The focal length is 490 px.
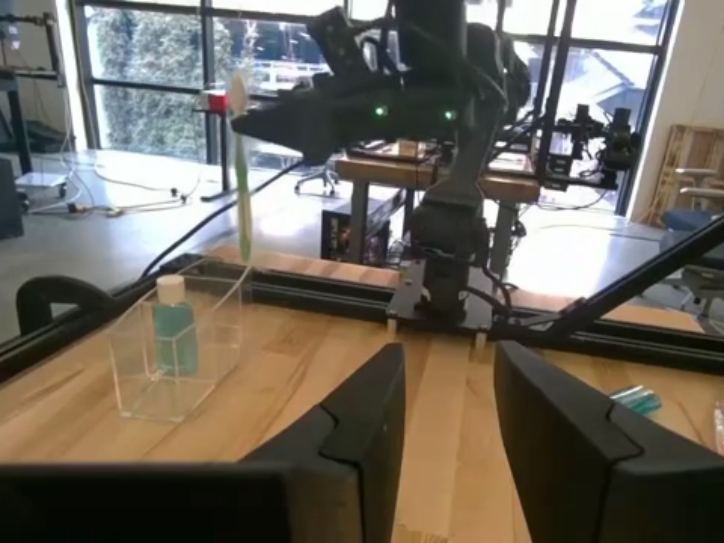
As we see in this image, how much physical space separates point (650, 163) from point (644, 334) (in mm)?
3656

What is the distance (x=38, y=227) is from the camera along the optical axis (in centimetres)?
357.5

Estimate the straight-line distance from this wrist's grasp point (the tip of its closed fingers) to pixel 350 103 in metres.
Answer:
0.348

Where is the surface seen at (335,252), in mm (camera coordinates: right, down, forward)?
(-125, -93, 2474)

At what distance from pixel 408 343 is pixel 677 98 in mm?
3879

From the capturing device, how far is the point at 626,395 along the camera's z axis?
438mm

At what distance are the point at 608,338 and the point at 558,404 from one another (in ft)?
1.810

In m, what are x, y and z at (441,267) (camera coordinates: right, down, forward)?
(0.094, -0.004, 0.572)

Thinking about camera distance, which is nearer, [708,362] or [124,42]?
[708,362]

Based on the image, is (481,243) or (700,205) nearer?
(481,243)

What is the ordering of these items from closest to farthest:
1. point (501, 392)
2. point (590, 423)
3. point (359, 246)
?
point (590, 423) → point (501, 392) → point (359, 246)

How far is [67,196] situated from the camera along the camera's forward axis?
394.9 cm

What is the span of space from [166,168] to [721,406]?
191.56 inches

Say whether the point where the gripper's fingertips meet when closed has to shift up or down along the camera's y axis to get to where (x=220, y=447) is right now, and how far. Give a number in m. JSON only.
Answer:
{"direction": "down", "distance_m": 0.117}

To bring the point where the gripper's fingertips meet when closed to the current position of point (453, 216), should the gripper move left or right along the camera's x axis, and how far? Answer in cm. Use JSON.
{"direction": "right", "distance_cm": 8.1}

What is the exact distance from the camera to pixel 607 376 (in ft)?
1.659

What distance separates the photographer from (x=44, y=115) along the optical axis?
428.5 cm

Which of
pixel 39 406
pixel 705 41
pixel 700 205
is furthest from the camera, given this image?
pixel 705 41

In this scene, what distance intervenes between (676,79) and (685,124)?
0.336 meters

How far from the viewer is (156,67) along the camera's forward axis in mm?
4460

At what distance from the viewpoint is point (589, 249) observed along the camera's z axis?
132.51 inches

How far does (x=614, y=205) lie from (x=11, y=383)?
4.465 metres

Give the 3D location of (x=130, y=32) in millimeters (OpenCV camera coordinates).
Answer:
(-1981, -2060, 4414)

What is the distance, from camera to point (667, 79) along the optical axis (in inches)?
132.79

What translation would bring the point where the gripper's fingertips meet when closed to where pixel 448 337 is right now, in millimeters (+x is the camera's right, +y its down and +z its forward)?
(84, 59, 471)

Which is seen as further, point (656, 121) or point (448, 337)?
point (656, 121)

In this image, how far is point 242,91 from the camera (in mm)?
458
